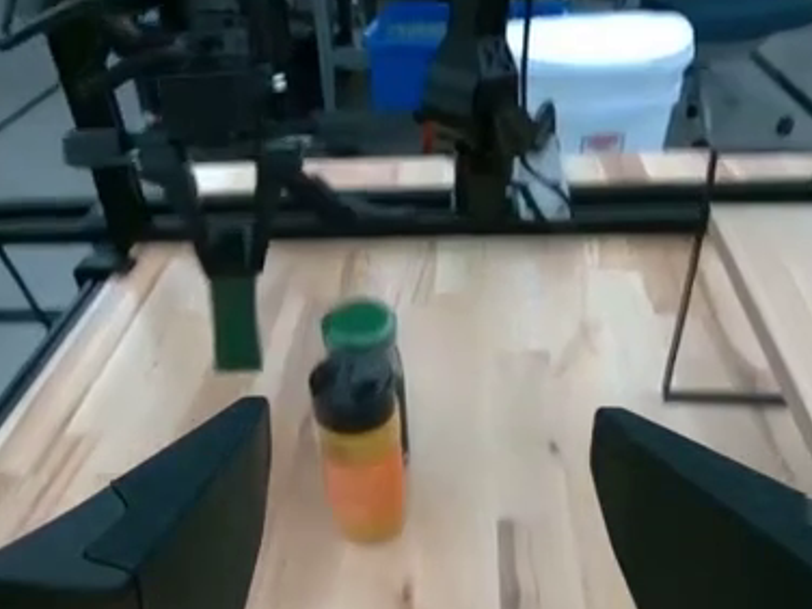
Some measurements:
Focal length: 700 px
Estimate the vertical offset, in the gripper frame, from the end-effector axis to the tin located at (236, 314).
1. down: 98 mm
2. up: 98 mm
1
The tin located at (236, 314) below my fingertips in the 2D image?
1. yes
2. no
2
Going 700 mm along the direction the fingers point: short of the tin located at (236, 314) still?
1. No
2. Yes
1
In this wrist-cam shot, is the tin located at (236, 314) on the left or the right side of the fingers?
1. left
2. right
1
